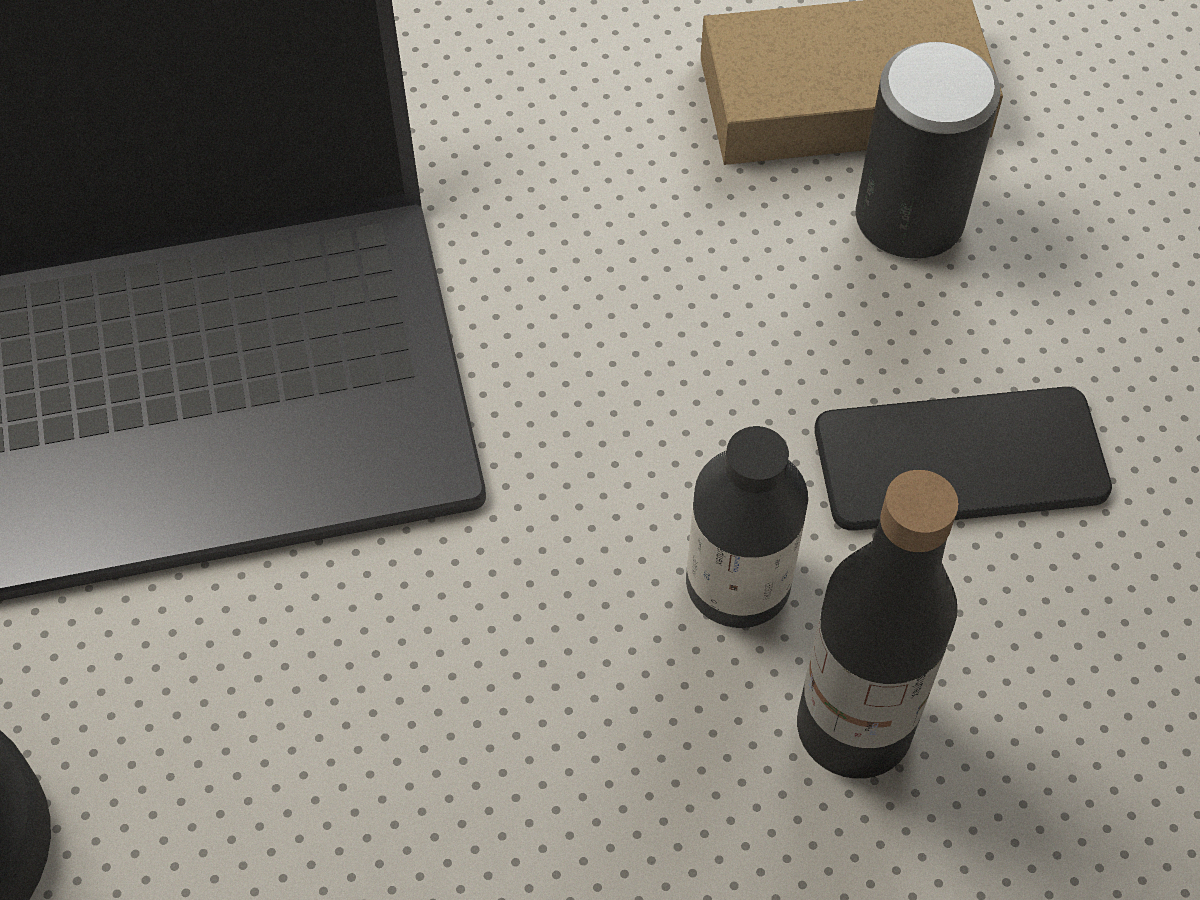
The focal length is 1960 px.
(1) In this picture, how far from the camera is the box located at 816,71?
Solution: 118.6 cm
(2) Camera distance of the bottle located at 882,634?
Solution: 86.4 cm
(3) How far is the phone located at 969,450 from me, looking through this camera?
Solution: 108.4 cm
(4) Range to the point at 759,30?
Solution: 120.3 cm
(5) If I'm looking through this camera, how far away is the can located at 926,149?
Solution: 107.3 cm
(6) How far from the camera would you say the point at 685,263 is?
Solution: 115.9 cm
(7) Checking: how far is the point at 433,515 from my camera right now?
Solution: 106.4 cm
